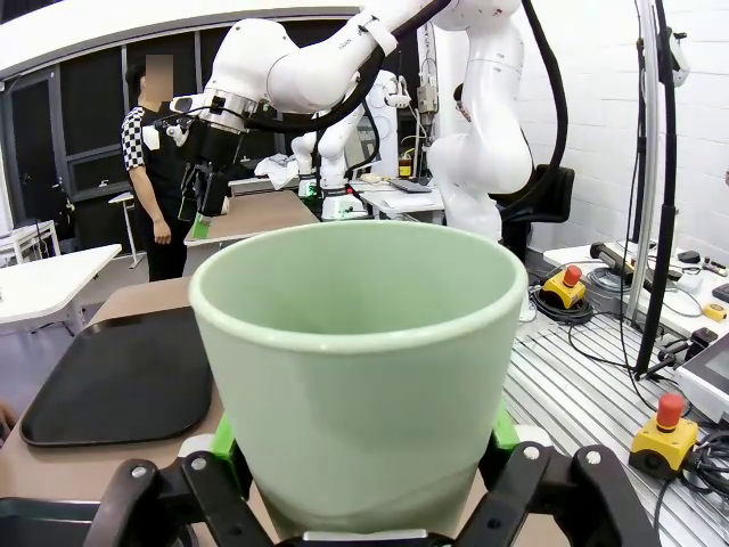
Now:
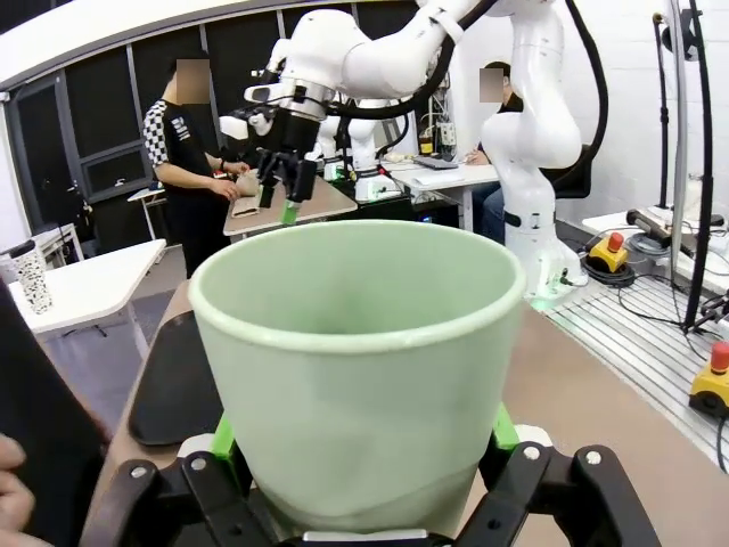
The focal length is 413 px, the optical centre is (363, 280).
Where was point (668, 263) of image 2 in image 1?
[629, 301]
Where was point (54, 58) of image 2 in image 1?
[49, 53]
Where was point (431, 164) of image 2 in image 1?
[403, 187]
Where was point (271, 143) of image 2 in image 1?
[188, 154]
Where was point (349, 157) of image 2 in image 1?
[319, 175]
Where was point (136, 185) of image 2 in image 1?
[118, 187]
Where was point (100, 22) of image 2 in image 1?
[98, 20]
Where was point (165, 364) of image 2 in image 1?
[73, 368]
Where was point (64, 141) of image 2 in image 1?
[52, 137]
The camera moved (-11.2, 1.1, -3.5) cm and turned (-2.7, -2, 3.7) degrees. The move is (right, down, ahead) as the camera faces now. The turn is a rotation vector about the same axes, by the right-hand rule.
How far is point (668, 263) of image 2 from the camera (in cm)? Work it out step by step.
Match in image 1: (629, 301)
Lens distortion: too large to triangulate
Estimated depth ≈ 82.4 cm
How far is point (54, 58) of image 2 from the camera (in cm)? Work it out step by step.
Match in image 1: (49, 53)
Lens distortion: too large to triangulate
Estimated depth ≈ 312.9 cm
